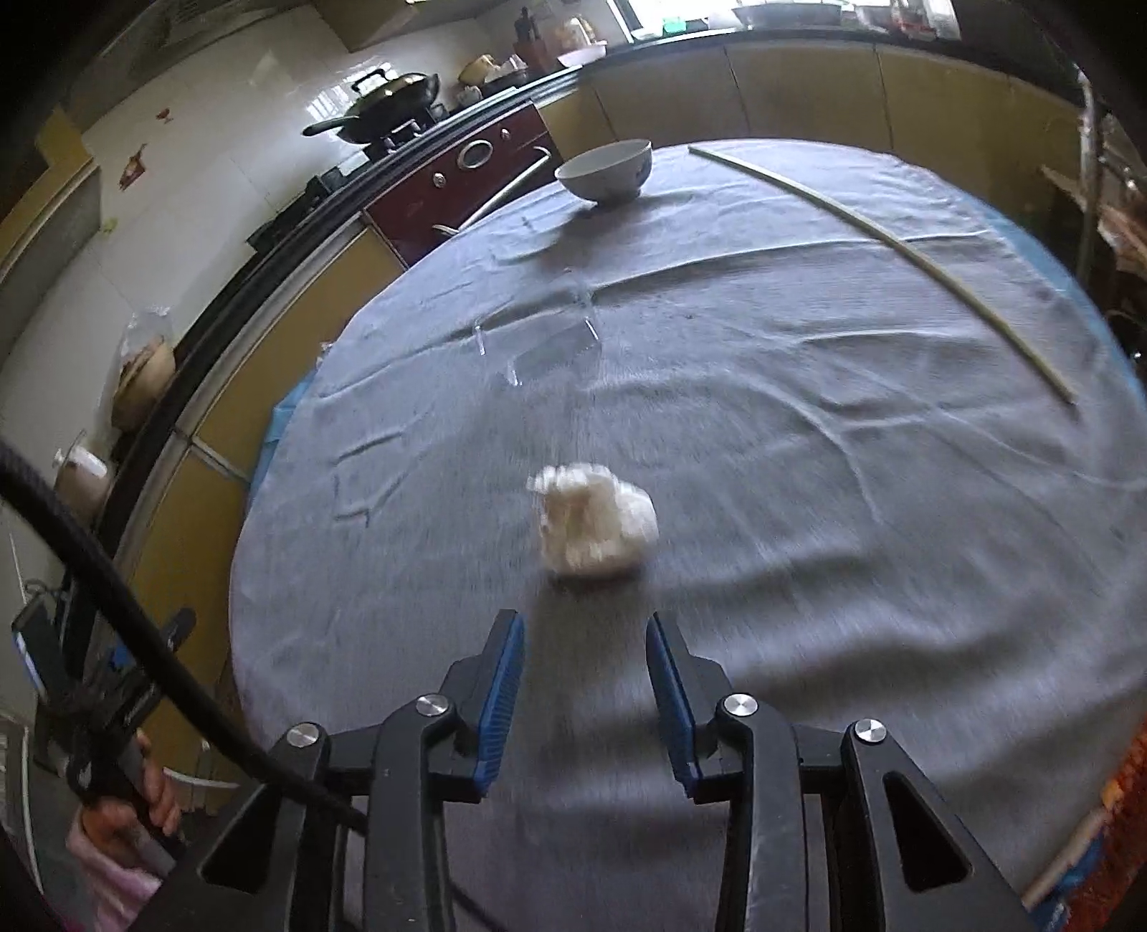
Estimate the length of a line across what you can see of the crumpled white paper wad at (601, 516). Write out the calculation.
True span ≈ 5.2 cm
Endpoints: (537, 529), (654, 507)
Apparent span = √((654 − 537)² + (529 − 507)²) = 119 px
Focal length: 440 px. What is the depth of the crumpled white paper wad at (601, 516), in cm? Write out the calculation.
Distance from the camera = focal length × true span / apparent span = 440 × 5.2 / 119 = 19.2 cm
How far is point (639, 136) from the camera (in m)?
1.000
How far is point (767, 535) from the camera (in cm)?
17.8
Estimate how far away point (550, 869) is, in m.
0.139
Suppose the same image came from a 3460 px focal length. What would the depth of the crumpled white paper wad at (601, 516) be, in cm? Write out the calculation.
Distance from the camera = focal length × true span / apparent span = 3460 × 5.2 / 119 = 151.2 cm
